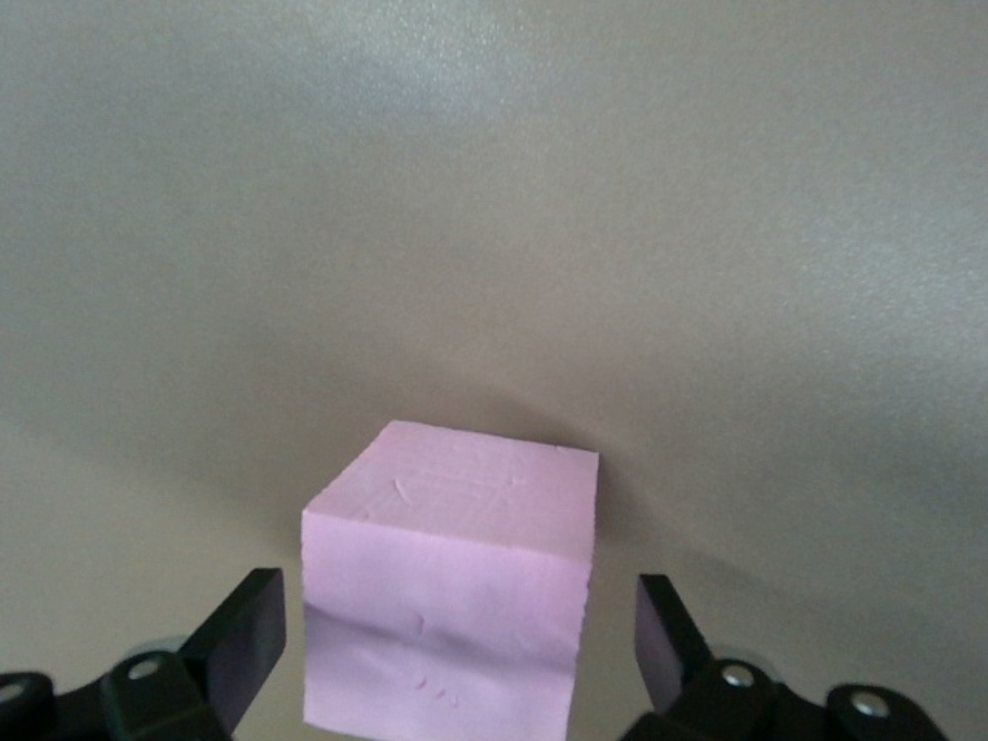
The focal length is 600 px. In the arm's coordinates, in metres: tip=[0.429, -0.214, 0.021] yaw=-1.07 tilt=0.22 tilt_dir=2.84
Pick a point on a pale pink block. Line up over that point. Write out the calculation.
Pale pink block: at (453, 595)
Spot straight below the gripper: (461, 603)
Gap right in the image ~ 0.007 m
Gap up in the image ~ 0.025 m
Image right, in the arm's axes = (cos(yaw), sin(yaw)) = (cos(-1.07), sin(-1.07)) = (0.480, -0.877)
Image up, in the arm's axes = (-sin(yaw), cos(yaw)) = (0.877, 0.480)
Move = gap right * image right + gap up * image up = 0.007 * (0.480, -0.877) + 0.025 * (0.877, 0.480) = (0.025, 0.006) m
Goal = tip + move = (0.429, -0.214) + (0.025, 0.006) = (0.454, -0.208) m
Length of the move = sqrt(0.025**2 + 0.006**2) = 0.026 m
Lined up before moving (within 0.02 m)? 0.026 >= 0.02, so no
